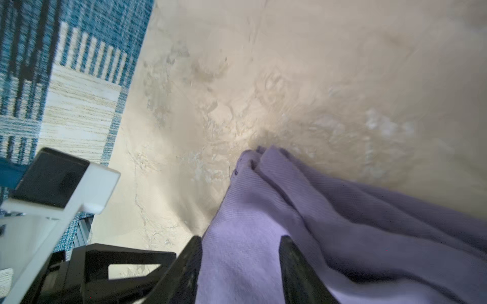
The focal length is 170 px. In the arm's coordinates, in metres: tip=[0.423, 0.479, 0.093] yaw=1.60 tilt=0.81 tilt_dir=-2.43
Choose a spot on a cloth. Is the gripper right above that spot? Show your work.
Cloth: at (416, 244)
Going straight down, the gripper lands at: (286, 220)
Offset right in the picture ≈ 0.082 m
Offset up in the picture ≈ 0.003 m
Picture right, in the arm's axes = (cos(yaw), sin(yaw)) = (cos(1.60), sin(1.60)) = (-0.029, 1.000)
Picture up, in the arm's axes = (-sin(yaw), cos(yaw)) = (-1.000, -0.029)
Move = offset right × picture right + offset up × picture up = 0.082 × (-0.029, 1.000) + 0.003 × (-1.000, -0.029) = (-0.005, 0.082) m
Target = tip + move = (0.423, 0.479) + (-0.005, 0.082) = (0.418, 0.561) m
Length of the move = √((-0.005)² + 0.082²) = 0.082 m
Lined up (within 0.02 m)? 0.082 ≥ 0.02, so no
